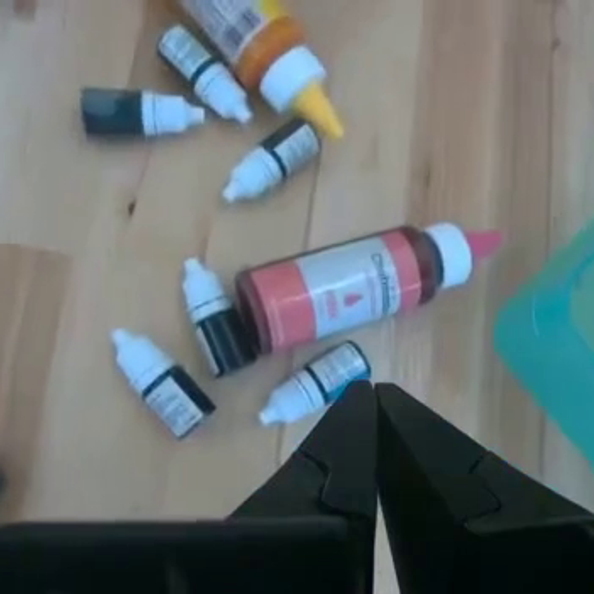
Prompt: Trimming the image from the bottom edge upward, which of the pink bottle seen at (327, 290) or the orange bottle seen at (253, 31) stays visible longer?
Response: The orange bottle.

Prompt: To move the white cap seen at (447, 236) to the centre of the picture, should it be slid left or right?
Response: Left.

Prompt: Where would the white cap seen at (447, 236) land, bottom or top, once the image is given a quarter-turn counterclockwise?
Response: Top.

